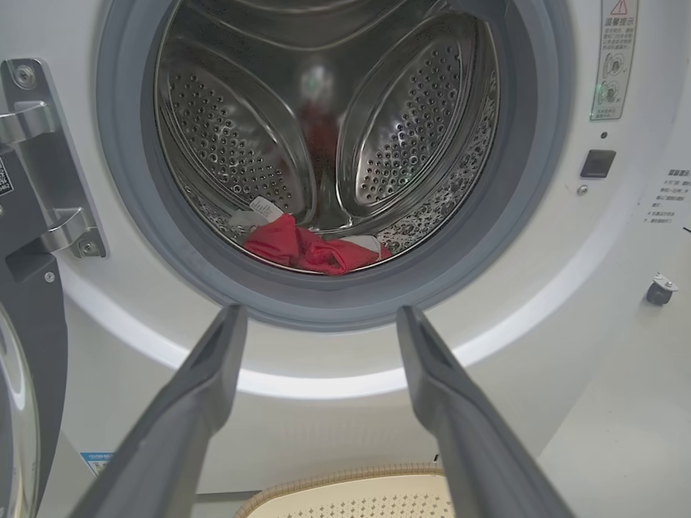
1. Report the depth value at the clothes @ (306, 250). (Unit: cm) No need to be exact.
39 cm
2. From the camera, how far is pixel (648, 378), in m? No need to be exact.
0.70 m
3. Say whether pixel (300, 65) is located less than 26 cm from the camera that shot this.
No
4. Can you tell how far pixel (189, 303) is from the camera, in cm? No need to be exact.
31 cm
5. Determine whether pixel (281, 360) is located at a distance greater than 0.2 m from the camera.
Yes
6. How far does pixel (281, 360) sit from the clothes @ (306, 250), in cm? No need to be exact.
11 cm
